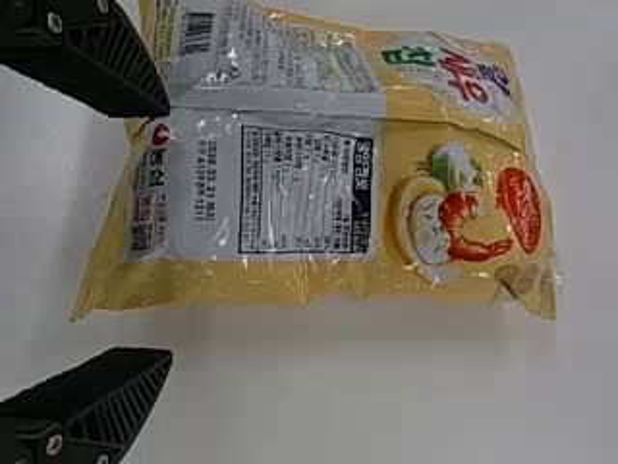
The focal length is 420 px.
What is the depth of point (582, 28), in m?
0.39
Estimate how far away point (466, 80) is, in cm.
23.0
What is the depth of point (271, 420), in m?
0.20
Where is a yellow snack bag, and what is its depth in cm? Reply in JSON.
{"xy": [333, 176], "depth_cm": 19.5}
